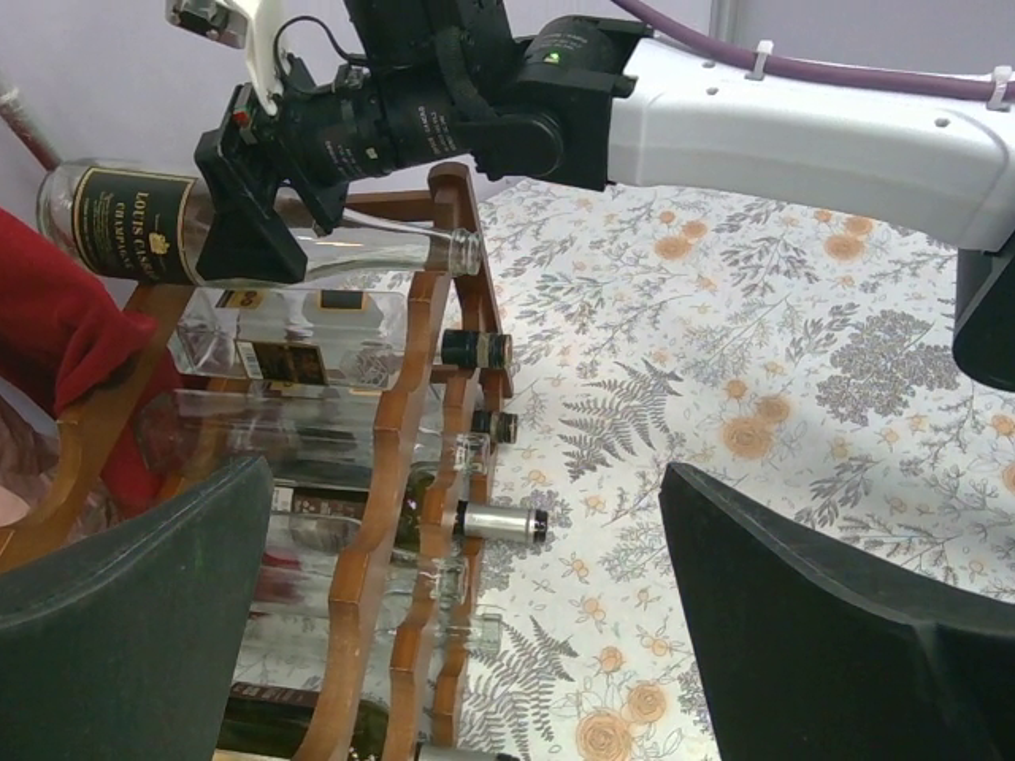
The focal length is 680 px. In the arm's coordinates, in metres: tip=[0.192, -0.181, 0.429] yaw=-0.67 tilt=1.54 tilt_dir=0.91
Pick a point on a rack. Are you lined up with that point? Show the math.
Rack: pixel (440, 205)
Where the gripper would land if lowered straight down: below the picture
Offset right in the picture ≈ -0.053 m
Offset up in the picture ≈ 0.325 m
Picture right, in the arm's axes = (cos(yaw), sin(yaw)) = (cos(-0.67), sin(-0.67)) = (0.784, -0.621)
Picture up, in the arm's axes = (-sin(yaw), cos(yaw)) = (0.621, 0.784)
Move = offset right * picture right + offset up * picture up = -0.053 * (0.784, -0.621) + 0.325 * (0.621, 0.784) = (0.160, 0.288) m
Goal = tip + move = (0.192, -0.181) + (0.160, 0.288) = (0.352, 0.107) m
Length of the move = sqrt(0.160^2 + 0.288^2) = 0.329 m
Lined up (within 0.02 m)? 0.329 >= 0.02, so no
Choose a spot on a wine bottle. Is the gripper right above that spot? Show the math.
Wine bottle: pixel (267, 712)
Where the gripper would land if lowered straight down: below the picture
Offset right in the picture ≈ -0.201 m
Offset up in the picture ≈ 0.036 m
Picture right, in the arm's axes = (cos(yaw), sin(yaw)) = (cos(-0.67), sin(-0.67)) = (0.784, -0.621)
Picture up, in the arm's axes = (-sin(yaw), cos(yaw)) = (0.621, 0.784)
Move = offset right * picture right + offset up * picture up = -0.201 * (0.784, -0.621) + 0.036 * (0.621, 0.784) = (-0.135, 0.153) m
Goal = tip + move = (0.192, -0.181) + (-0.135, 0.153) = (0.057, -0.028) m
Length of the move = sqrt((-0.135)^2 + 0.153^2) = 0.204 m
Lined up (within 0.02 m)? 0.204 >= 0.02, so no
